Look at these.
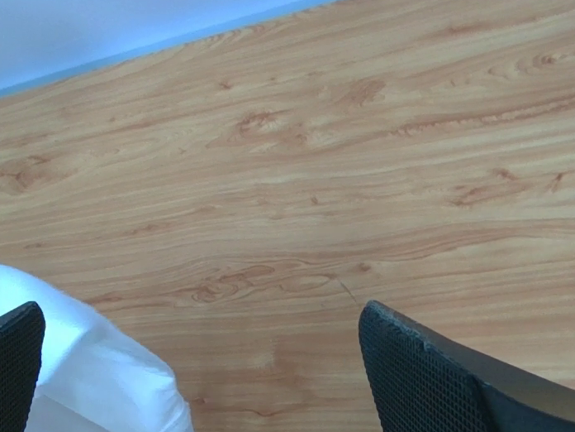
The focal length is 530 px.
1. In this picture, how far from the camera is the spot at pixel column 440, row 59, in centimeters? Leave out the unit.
55.6
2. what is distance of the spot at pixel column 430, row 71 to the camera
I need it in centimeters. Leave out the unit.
55.2
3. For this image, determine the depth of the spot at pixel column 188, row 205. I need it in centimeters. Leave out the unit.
55.0
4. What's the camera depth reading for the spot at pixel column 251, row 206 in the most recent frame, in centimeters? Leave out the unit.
53.0
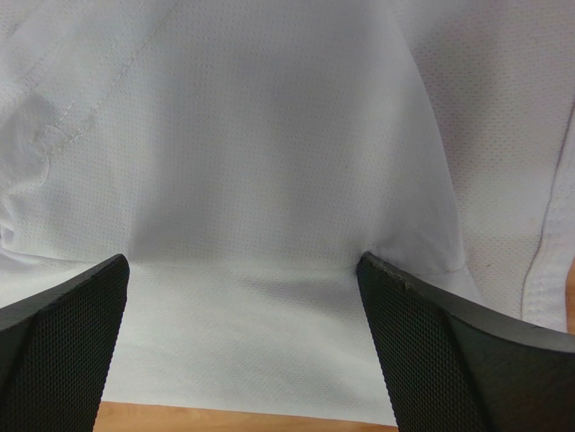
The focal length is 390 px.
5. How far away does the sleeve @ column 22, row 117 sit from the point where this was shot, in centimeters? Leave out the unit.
13.2
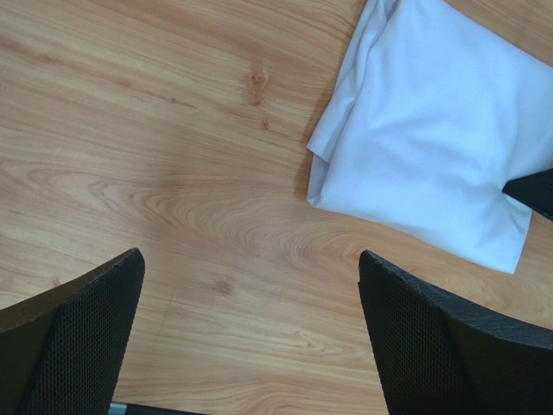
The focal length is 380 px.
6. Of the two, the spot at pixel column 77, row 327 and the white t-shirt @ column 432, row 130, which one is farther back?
white t-shirt @ column 432, row 130
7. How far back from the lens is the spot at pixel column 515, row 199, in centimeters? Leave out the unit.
36.6
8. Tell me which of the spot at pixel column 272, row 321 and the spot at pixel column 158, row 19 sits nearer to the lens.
spot at pixel column 158, row 19
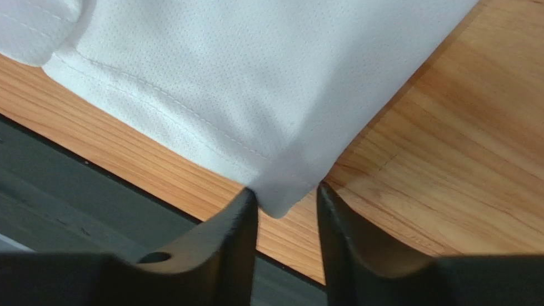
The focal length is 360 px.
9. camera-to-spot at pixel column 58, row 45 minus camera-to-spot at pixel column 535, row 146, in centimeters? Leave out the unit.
2.6
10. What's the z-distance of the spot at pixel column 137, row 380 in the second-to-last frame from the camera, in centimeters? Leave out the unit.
30.3
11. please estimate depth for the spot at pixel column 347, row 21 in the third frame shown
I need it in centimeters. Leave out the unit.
32.3
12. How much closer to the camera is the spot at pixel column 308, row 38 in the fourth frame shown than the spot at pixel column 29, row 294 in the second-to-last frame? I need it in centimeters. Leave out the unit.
16.1
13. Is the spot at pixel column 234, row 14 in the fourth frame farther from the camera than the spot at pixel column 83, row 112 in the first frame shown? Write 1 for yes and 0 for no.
0
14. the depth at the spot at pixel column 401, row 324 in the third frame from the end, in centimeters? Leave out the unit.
11.5
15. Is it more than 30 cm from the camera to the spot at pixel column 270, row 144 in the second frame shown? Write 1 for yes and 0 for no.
0
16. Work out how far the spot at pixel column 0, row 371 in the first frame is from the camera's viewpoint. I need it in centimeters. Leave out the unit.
10.6
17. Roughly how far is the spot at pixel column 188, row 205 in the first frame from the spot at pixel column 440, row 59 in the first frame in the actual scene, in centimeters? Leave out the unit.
28.8
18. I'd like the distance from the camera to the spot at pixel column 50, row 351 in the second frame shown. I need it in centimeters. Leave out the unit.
8.6
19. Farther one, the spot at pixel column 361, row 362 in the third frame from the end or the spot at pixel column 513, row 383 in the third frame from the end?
spot at pixel column 361, row 362 in the third frame from the end
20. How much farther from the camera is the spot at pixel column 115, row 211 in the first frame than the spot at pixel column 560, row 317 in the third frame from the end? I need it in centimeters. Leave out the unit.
41.1
